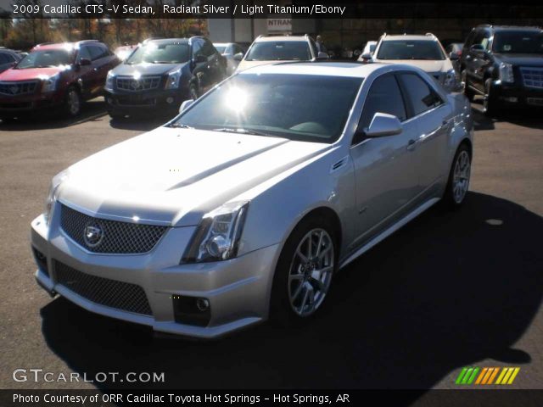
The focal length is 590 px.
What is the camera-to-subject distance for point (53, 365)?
11.3ft

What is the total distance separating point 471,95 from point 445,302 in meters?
13.7

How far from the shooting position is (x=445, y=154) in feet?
19.4

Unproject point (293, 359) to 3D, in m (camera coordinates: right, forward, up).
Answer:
(0.13, 3.53, -0.92)

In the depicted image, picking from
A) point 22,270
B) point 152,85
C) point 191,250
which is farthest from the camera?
point 152,85

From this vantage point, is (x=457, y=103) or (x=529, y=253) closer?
(x=529, y=253)

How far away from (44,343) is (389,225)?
2.81m

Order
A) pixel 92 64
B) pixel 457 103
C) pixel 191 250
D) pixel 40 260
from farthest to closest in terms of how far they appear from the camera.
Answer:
pixel 92 64, pixel 457 103, pixel 40 260, pixel 191 250

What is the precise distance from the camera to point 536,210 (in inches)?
252

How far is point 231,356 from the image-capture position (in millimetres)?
3566

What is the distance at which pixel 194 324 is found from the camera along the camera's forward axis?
3342 millimetres

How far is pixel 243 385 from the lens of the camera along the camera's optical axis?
10.8ft

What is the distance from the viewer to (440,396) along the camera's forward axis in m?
3.18

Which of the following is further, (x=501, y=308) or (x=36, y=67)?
(x=36, y=67)

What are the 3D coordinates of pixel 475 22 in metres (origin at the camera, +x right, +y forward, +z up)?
(13.02, 37.94, 11.56)

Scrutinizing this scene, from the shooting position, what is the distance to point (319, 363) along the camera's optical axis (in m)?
3.48

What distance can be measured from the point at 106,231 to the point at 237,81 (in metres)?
2.38

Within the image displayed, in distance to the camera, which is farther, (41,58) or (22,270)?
(41,58)

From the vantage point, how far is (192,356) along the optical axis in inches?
141

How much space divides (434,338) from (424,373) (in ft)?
1.41

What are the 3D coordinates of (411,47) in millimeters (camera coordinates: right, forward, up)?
(3328, 14172, 3732)

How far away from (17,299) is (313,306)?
2.14m

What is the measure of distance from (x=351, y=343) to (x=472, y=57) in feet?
43.5
